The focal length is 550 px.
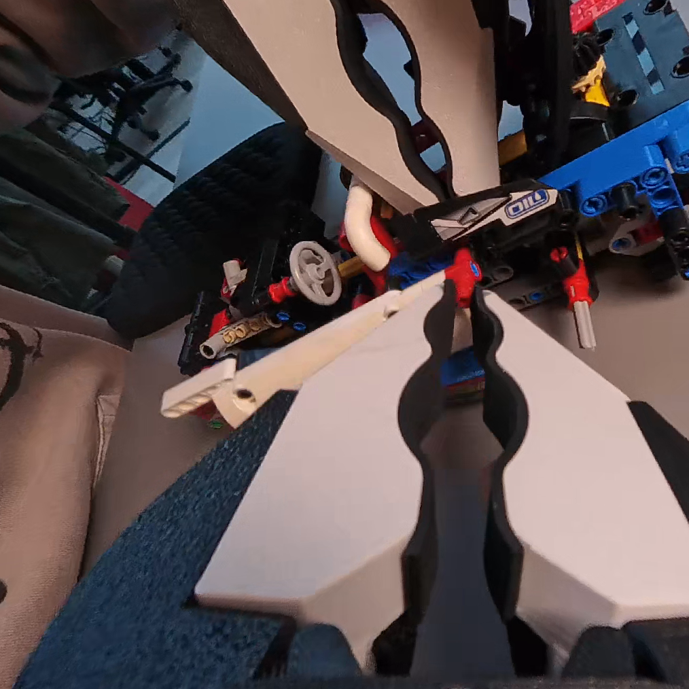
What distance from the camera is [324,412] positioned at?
0.309 ft

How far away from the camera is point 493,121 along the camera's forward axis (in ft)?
0.478

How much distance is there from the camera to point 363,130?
15.7cm

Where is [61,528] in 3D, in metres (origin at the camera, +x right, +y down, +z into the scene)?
(-0.126, 0.087, 0.297)

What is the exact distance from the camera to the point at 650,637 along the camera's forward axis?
5.4 centimetres

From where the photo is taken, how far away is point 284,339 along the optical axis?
9.08 inches

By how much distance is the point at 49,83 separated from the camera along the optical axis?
0.343 metres

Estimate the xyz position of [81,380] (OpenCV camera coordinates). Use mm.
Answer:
(-145, 20, 364)

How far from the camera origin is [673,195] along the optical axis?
122 mm

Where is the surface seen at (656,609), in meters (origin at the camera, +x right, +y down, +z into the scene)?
(0.036, 0.031, 0.056)

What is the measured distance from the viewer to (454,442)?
18.2cm

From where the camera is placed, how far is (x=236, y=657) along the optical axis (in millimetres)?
62
